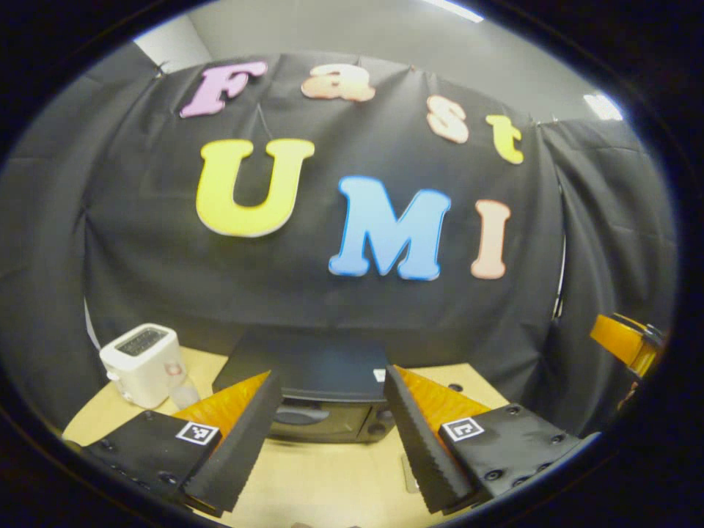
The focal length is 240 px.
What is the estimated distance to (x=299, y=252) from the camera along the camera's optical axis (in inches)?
26.33

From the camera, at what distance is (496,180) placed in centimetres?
74.9

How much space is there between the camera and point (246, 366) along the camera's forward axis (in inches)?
13.66

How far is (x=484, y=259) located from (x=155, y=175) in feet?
3.885

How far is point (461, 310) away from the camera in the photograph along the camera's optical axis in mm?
800

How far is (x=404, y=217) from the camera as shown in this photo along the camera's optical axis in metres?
0.701

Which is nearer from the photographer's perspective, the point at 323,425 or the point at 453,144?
the point at 323,425

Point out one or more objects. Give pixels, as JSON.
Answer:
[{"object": "pale wood table", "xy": [327, 490]}]

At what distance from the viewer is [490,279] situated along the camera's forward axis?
0.798m

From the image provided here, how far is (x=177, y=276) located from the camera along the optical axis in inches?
23.35

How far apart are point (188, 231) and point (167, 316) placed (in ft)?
1.174

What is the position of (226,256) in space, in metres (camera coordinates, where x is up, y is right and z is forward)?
(0.028, -0.368, 0.619)

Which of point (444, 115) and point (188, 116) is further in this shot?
point (444, 115)

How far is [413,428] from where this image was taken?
0.075m

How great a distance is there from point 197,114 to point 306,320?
88.8 centimetres

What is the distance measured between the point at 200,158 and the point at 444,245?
839 mm

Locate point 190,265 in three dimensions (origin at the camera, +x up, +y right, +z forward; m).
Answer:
(-0.004, -0.494, 0.598)
